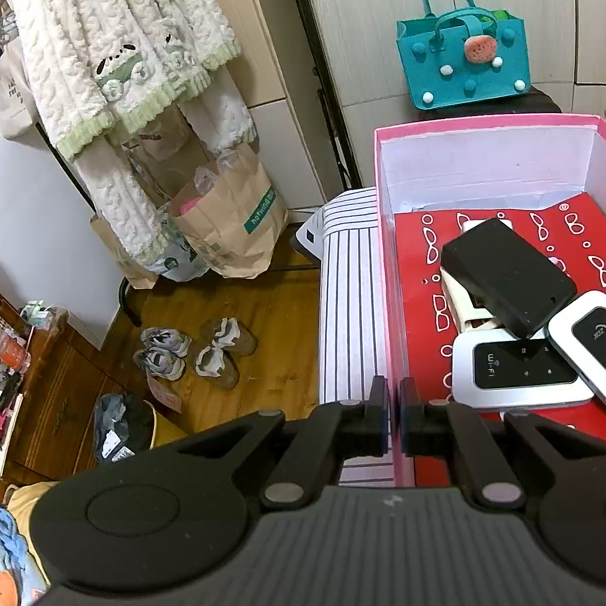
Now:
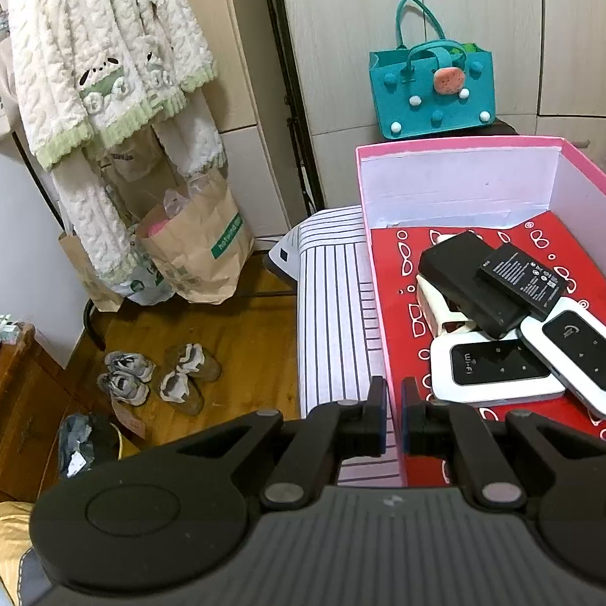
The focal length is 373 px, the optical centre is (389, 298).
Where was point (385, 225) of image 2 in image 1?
[410, 208]
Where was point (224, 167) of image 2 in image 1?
[254, 141]
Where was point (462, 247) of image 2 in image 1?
[486, 239]
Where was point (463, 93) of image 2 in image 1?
[496, 62]
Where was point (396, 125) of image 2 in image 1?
[428, 95]
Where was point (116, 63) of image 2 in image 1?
[133, 49]
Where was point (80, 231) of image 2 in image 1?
[108, 215]
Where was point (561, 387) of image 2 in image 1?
[588, 394]
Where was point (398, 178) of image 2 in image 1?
[422, 160]
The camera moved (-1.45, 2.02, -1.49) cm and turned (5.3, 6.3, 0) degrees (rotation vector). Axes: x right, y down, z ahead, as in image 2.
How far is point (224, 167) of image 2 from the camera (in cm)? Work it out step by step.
In image 1: (254, 141)
Lens distortion: too large to triangulate
Depth: about 115.0 cm
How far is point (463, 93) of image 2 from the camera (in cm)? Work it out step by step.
In image 1: (496, 62)
Lens distortion: too large to triangulate
Depth: about 79.6 cm
